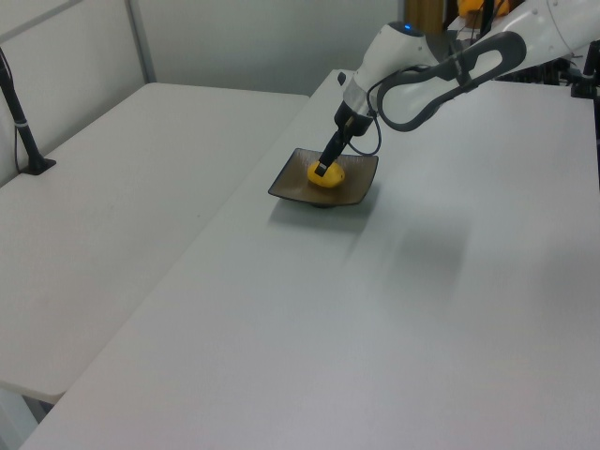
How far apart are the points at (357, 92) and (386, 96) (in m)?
0.13
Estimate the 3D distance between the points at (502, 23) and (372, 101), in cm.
27.8
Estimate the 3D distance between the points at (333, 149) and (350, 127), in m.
0.06
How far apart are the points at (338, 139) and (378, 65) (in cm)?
17.5
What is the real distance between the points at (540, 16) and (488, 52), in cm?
9.0
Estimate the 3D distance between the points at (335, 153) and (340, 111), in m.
0.09
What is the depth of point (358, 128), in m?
1.16
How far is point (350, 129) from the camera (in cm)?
116.4
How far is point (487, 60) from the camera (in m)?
0.91
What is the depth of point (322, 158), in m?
1.18
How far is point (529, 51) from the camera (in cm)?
90.2
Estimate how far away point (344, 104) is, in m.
1.16
